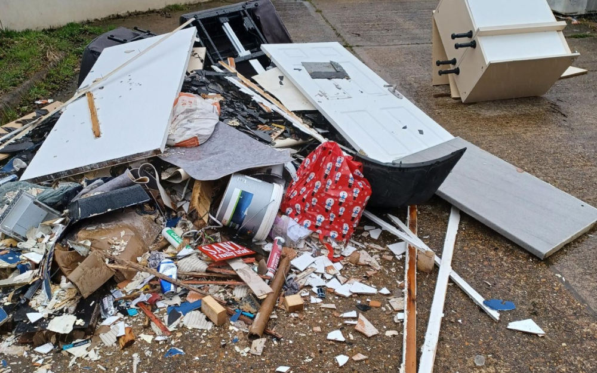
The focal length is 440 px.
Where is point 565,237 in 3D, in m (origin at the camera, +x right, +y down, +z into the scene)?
(1.83, 0.35, 3.01)

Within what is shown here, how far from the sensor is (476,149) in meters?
3.90

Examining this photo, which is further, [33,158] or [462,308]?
[33,158]

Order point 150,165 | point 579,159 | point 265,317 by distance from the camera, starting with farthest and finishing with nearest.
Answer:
1. point 579,159
2. point 150,165
3. point 265,317

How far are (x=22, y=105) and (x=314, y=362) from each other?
177 inches

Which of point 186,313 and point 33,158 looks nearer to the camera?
point 186,313

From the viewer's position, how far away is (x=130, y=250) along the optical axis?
2.71 metres

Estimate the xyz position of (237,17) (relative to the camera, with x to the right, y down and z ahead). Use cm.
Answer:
(-72, -199, 517)

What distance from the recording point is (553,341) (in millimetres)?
2471

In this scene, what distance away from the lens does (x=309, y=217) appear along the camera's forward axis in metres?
3.01

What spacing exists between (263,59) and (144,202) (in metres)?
2.64

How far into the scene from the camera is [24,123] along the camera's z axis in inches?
172

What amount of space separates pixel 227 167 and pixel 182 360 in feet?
4.16

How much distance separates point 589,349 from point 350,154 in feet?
6.46

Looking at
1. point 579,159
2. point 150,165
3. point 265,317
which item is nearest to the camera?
point 265,317

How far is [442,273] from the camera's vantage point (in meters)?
2.86

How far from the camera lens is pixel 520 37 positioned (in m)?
4.68

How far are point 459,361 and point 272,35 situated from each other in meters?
4.16

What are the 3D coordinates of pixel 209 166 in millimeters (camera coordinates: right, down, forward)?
(-615, -140, 3025)

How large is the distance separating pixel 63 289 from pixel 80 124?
4.85 feet

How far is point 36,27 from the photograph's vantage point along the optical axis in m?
6.68

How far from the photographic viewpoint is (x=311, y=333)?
2467mm
